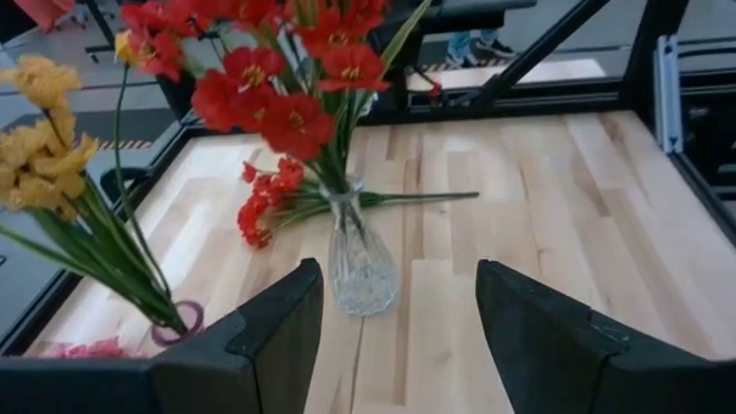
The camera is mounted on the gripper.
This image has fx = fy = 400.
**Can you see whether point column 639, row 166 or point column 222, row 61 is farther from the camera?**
Point column 639, row 166

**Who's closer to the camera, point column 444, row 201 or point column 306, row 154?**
Point column 306, row 154

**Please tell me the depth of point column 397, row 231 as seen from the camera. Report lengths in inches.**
18.0 inches

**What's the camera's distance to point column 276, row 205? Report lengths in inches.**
19.1 inches

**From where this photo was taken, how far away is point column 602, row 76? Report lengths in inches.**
25.0 inches

